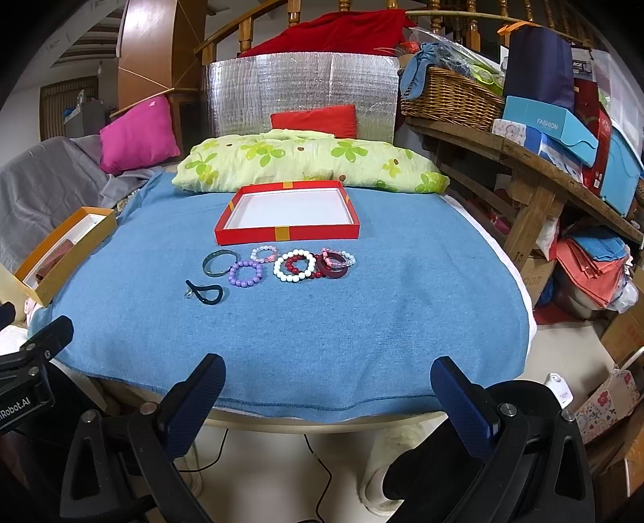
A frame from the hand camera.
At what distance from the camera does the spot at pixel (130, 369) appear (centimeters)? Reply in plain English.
Somewhere near 28.1 cm.
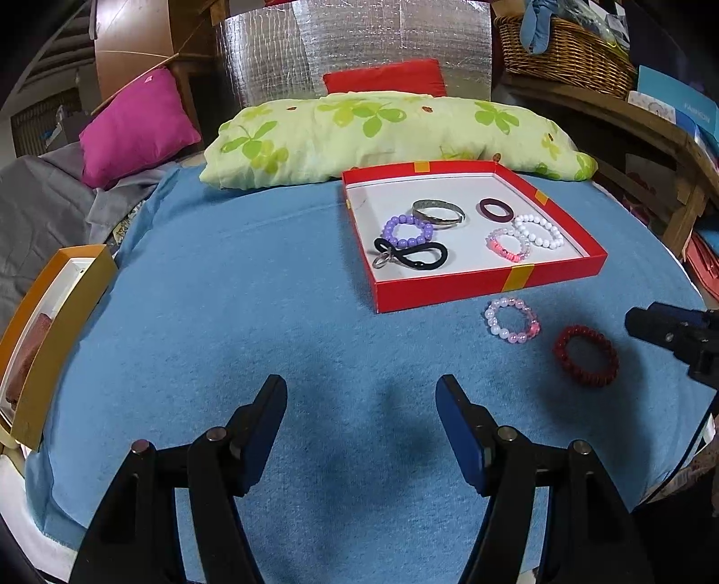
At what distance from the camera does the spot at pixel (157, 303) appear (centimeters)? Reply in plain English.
Somewhere near 26.6 cm.
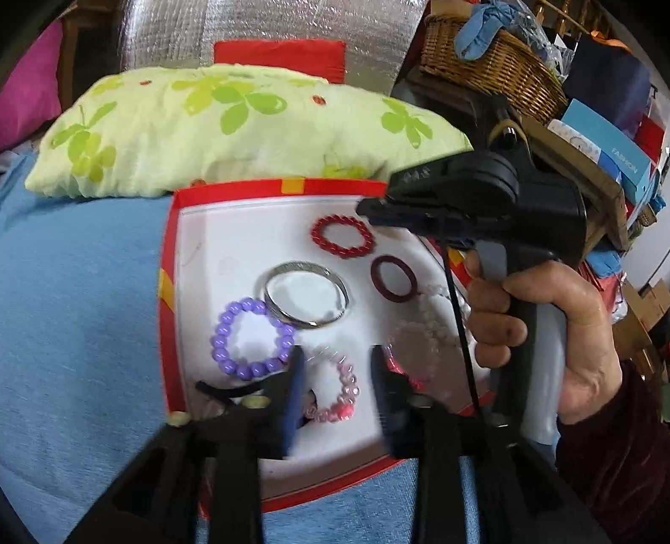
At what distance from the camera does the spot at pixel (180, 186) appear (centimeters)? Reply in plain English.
Somewhere near 24.1 cm.
